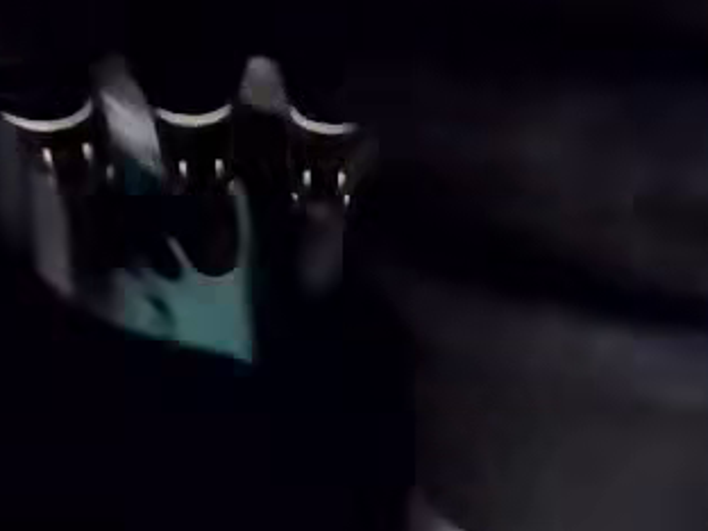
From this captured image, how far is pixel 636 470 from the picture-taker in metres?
0.102

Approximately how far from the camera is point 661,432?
0.100m

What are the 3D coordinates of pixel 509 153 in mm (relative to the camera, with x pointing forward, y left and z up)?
(66, -14, 10)

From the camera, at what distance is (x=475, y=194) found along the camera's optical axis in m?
0.069

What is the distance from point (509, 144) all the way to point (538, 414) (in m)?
0.043

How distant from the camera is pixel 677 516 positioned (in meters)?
0.111

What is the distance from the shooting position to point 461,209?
0.231ft

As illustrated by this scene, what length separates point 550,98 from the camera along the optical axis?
6.5 centimetres

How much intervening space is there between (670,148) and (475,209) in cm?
1.7

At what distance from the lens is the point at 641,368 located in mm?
92

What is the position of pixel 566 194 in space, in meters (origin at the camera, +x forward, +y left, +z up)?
(0.067, -0.019, 0.006)

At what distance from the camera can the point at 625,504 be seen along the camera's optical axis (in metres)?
0.101

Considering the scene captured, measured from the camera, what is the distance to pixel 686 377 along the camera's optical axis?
9.2 centimetres

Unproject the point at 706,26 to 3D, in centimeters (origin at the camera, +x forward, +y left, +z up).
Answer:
(6.1, -2.7, 1.8)
